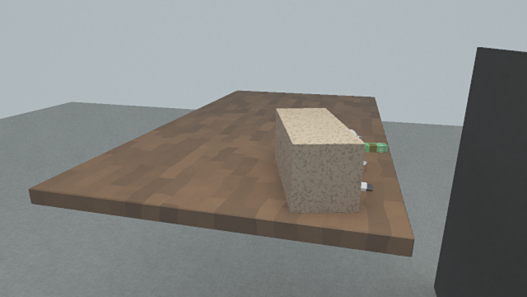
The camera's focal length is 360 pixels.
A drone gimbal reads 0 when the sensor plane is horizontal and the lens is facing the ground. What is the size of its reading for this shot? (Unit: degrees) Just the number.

72

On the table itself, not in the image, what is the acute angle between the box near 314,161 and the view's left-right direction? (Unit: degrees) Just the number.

87

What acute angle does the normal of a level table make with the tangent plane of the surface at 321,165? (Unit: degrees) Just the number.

0

